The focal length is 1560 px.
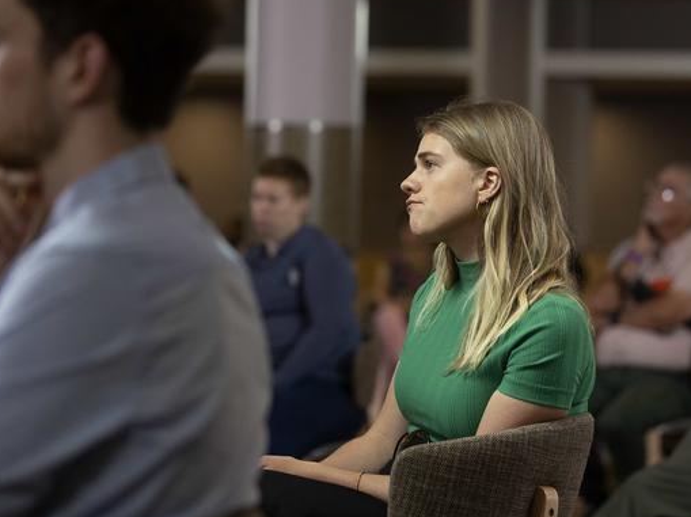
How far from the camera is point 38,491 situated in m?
1.32

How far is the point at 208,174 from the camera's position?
54.5ft

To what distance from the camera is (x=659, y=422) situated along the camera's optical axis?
17.2ft

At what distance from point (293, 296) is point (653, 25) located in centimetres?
1004

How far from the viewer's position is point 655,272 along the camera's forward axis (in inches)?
224

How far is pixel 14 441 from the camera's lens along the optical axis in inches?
51.6

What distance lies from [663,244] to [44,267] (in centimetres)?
460

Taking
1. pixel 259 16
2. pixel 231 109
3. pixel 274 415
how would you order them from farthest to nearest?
pixel 231 109
pixel 259 16
pixel 274 415

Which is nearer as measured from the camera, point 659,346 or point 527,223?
point 527,223

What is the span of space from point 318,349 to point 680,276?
146 cm

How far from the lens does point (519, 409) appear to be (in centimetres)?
254

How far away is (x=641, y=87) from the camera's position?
15.5 metres

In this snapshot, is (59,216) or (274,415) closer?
(59,216)

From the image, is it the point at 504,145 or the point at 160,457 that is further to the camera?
the point at 504,145

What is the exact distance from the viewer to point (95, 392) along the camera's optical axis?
1328 mm

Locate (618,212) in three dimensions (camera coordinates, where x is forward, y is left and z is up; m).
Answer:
(16.39, -2.88, 0.49)

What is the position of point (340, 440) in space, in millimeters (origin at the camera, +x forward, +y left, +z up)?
(4910, 17, -572)

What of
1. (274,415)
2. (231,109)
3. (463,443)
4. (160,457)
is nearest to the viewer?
(160,457)

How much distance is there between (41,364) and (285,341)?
375 cm

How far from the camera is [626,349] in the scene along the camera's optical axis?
5.47m

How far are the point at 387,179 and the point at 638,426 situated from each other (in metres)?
11.3

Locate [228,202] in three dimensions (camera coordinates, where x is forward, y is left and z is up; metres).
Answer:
(16.67, 1.25, 0.60)

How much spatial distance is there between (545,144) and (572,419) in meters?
0.53
